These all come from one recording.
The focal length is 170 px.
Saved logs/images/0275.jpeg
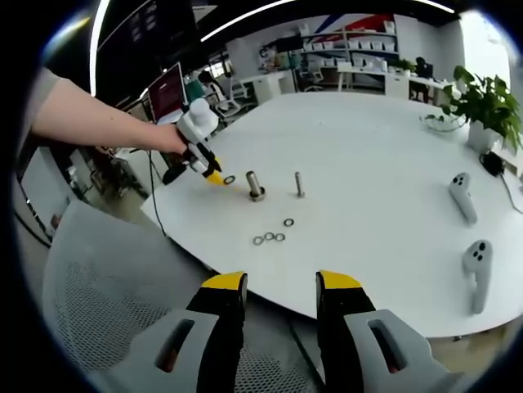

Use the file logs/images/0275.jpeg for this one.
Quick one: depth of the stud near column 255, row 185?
35.5 cm
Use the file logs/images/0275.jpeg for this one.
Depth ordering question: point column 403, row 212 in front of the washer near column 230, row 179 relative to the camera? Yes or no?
yes
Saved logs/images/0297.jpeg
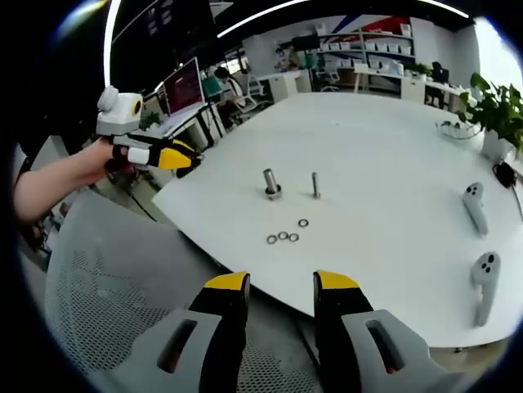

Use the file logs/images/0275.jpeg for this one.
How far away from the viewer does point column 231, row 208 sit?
38.3 cm
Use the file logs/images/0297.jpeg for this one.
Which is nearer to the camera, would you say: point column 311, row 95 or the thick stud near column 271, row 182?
the thick stud near column 271, row 182
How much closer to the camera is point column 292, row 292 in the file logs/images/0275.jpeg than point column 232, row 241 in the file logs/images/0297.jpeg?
9.8 cm
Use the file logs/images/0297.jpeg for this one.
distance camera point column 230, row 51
404.1 cm
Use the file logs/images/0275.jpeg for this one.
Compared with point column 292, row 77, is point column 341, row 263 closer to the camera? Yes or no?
yes
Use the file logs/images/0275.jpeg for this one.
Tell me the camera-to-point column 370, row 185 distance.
33.1 cm
